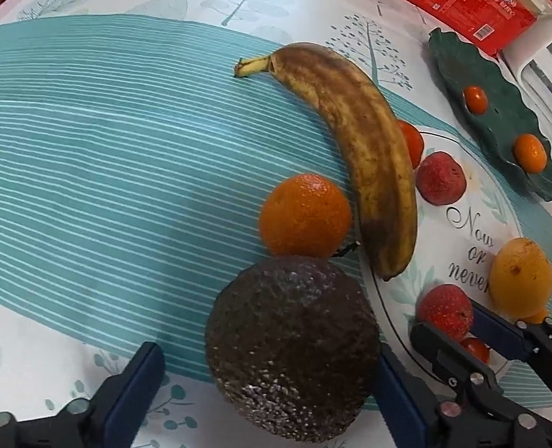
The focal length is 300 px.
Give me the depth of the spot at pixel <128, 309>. 11.5 centimeters
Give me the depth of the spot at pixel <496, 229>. 20.2 centimeters
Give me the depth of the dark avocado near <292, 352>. 7.8 centimeters
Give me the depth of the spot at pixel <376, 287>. 15.0 centimeters
